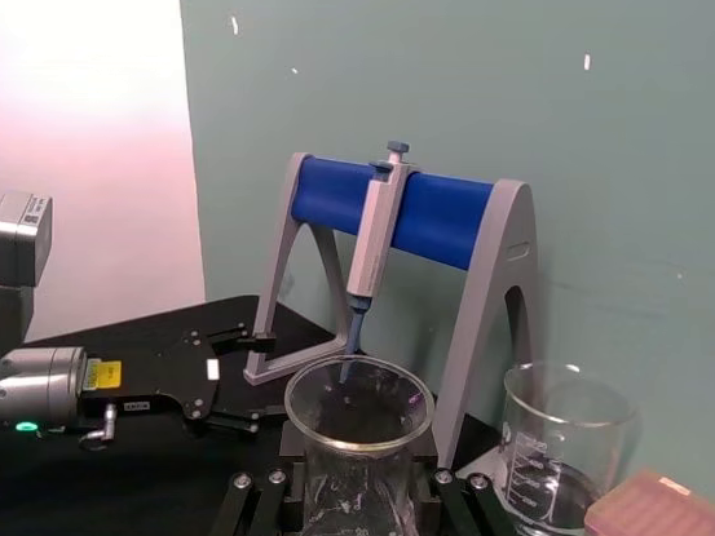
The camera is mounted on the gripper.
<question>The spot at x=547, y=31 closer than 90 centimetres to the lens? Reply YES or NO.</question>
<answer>YES.</answer>
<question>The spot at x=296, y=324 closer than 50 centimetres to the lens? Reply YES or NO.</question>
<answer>NO.</answer>
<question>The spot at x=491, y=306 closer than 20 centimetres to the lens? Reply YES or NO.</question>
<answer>NO.</answer>
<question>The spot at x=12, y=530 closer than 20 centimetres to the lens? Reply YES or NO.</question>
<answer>NO.</answer>
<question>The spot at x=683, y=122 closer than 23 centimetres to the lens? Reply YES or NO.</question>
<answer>NO.</answer>
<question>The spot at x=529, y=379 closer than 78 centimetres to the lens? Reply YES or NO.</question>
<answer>YES.</answer>
